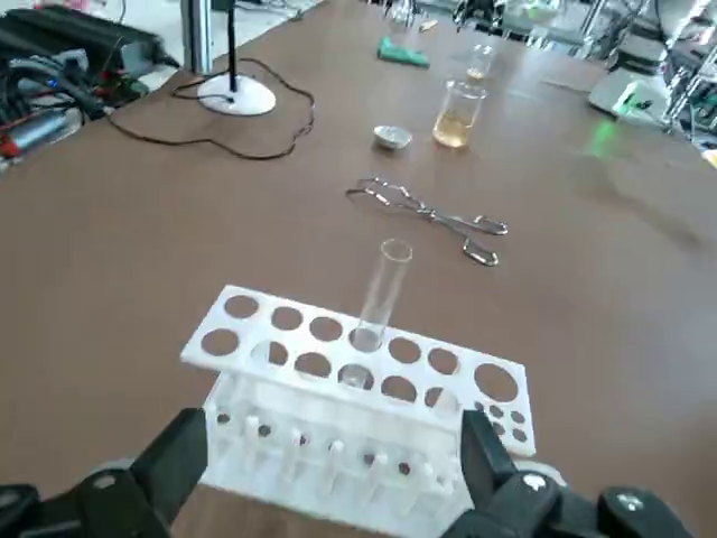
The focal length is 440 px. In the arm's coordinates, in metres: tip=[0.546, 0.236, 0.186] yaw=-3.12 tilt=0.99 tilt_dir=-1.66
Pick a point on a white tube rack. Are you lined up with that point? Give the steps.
White tube rack: at (315, 445)
Where the gripper would land if it went straight down: below the image
Gap right in the image ≈ -0.001 m
Gap up in the image ≈ 0.067 m
Image right, in the arm's axes = (cos(yaw), sin(yaw)) = (cos(-3.12), sin(-3.12)) = (-1.000, -0.022)
Image up, in the arm's axes = (-sin(yaw), cos(yaw)) = (0.022, -1.000)
Move = gap right × image right + gap up × image up = -0.001 × (-1.000, -0.022) + 0.067 × (0.022, -1.000) = (0.002, -0.067) m
Target = tip + move = (0.546, 0.236) + (0.002, -0.067) = (0.548, 0.169) m
Distance to move = √(0.002² + (-0.067)²) = 0.067 m
Lined up (within 0.02 m)? 0.067 ≥ 0.02, so no
